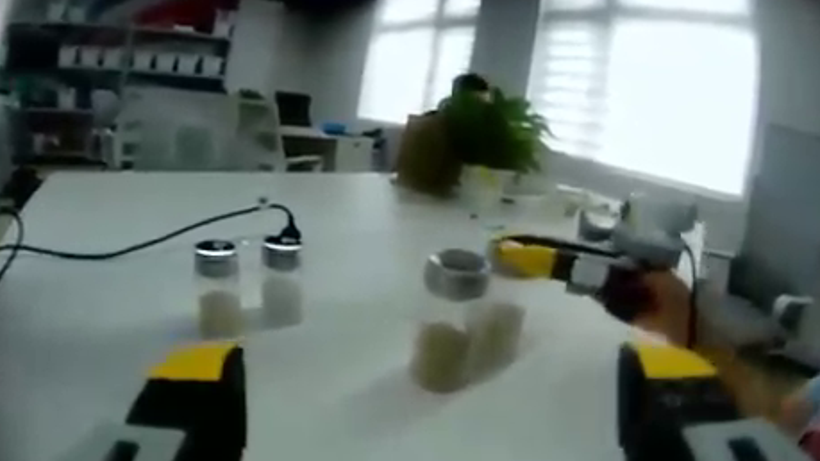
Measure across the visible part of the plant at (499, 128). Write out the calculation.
Real size ≈ 31.8 cm
Edges: (443, 119), (545, 137)
Size in pixels = √((545 - 443)² + (137 - 119)²) = 104 px
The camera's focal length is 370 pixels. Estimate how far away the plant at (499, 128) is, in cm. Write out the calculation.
Distance from the camera = focal length × real size / size in pixels = 370 × 31.8 / 104 = 113.1 cm
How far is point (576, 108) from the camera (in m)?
2.550
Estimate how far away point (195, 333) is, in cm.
29.8
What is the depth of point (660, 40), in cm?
206.0
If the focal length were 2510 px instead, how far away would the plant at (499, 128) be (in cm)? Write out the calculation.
Distance from the camera = focal length × real size / size in pixels = 2510 × 31.8 / 104 = 767.5 cm
